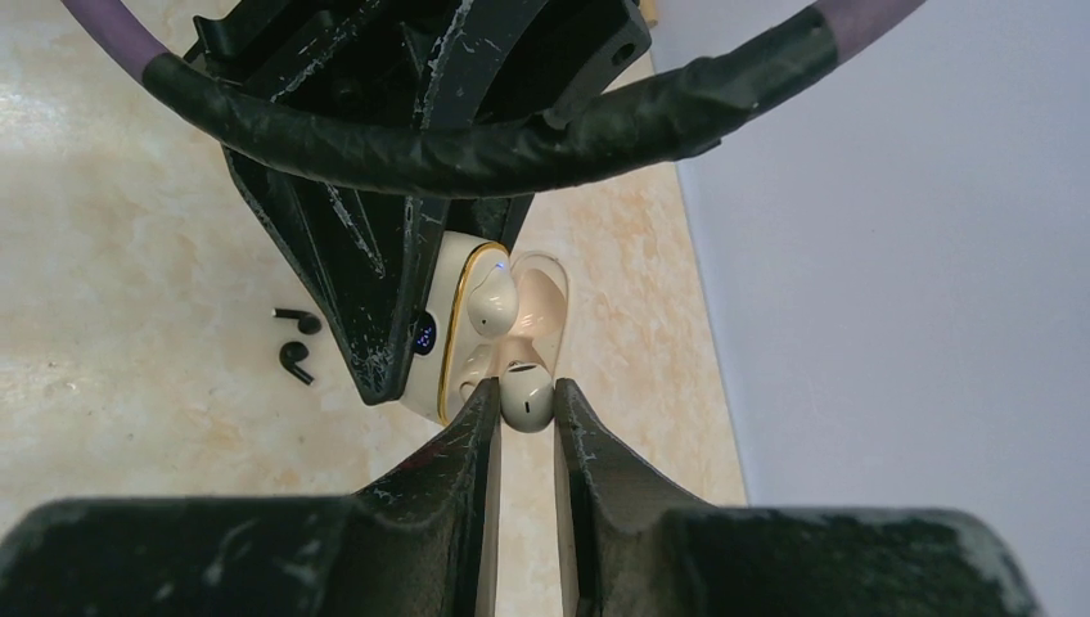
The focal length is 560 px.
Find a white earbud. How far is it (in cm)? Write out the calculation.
Location: (523, 379)
Edges: (526, 364), (526, 432)
Span in the image = 432 - 364 = 68 px
Real span ≈ 1.8 cm
Depth = focal length * real span / span in the image = 560 * 1.8 / 68 = 14.8 cm
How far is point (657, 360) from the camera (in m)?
0.602
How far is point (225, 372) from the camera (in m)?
0.339
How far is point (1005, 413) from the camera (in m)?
0.502
